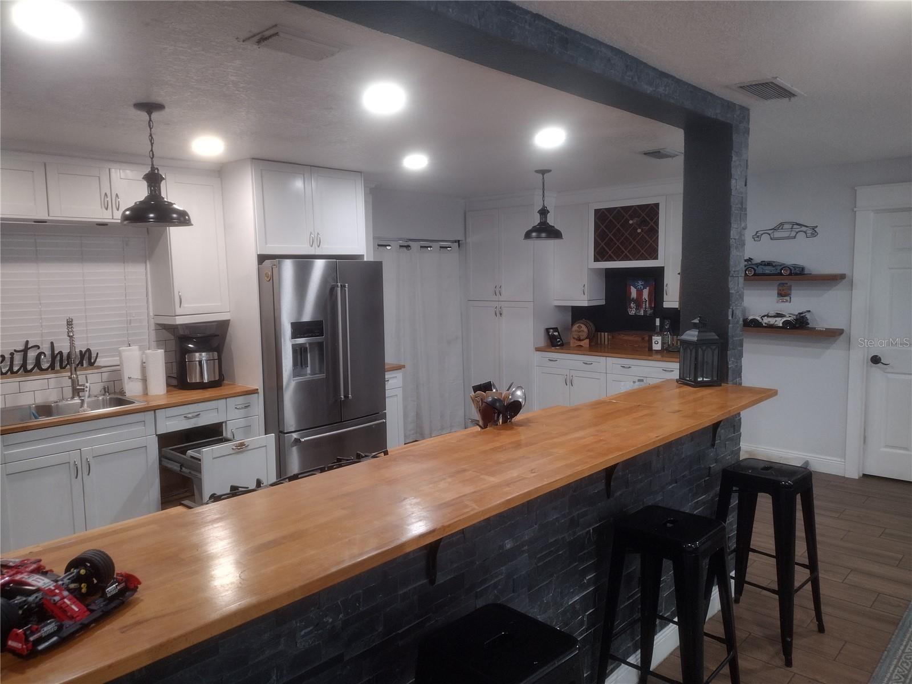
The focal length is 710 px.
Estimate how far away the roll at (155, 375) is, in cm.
452.0
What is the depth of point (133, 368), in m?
4.38
